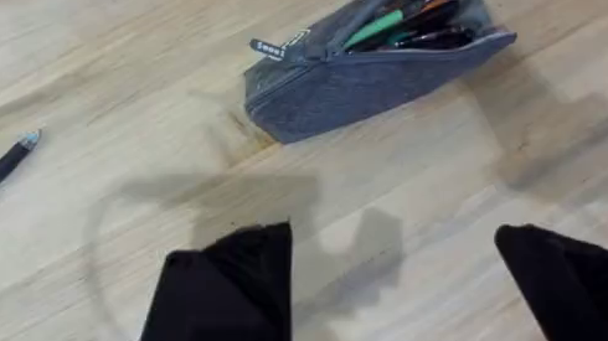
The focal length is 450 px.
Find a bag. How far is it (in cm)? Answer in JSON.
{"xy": [321, 86], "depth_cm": 35.3}
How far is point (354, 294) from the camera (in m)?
0.422
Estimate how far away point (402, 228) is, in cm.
43.1
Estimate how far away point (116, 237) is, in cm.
39.2
